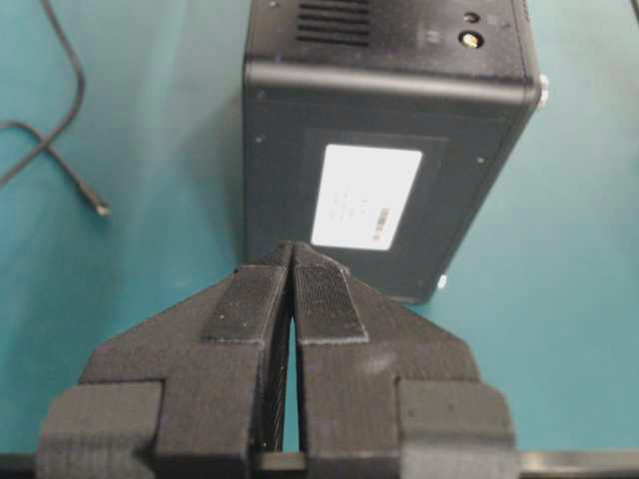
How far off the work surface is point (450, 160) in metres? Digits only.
0.153
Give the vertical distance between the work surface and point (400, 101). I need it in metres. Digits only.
0.186
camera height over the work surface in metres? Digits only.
0.371
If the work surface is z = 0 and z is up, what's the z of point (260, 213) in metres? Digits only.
0.101
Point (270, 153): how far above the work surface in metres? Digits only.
0.149
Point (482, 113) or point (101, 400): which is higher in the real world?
point (101, 400)
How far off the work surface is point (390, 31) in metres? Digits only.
0.198
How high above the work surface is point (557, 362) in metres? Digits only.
0.000
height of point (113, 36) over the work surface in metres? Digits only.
0.000
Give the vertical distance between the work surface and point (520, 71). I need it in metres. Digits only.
0.197
